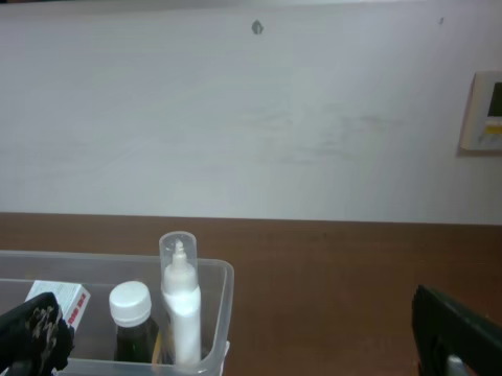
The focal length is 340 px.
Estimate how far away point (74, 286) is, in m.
0.340
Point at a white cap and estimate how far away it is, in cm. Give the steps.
Pixel: (129, 296)
Edges: (127, 282), (133, 326)
Size in the image = sqrt((133 - 127)^2 + (326 - 282)^2) = 44 px
Actual size ≈ 3.3 cm
Distance from the camera = focal length * actual size / size in the image = 340 * 3.3 / 44 = 25.5 cm
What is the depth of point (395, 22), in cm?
52.6
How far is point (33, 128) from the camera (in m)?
0.646
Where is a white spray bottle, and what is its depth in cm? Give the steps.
Pixel: (180, 287)
Edges: (164, 300), (200, 297)
Size in the image = sqrt((200 - 164)^2 + (300 - 297)^2) = 36 px
Actual size ≈ 2.9 cm
Distance from the camera = focal length * actual size / size in the image = 340 * 2.9 / 36 = 27.4 cm
